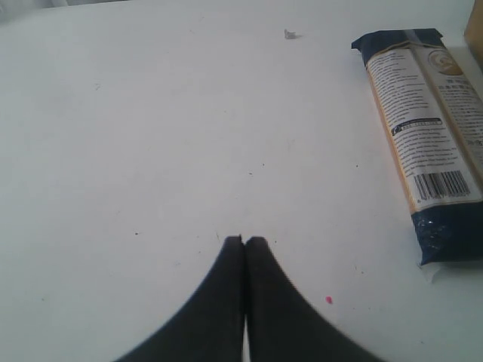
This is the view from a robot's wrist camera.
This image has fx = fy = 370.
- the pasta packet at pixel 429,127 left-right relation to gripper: Right
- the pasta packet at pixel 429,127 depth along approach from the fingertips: 21.1 centimetres
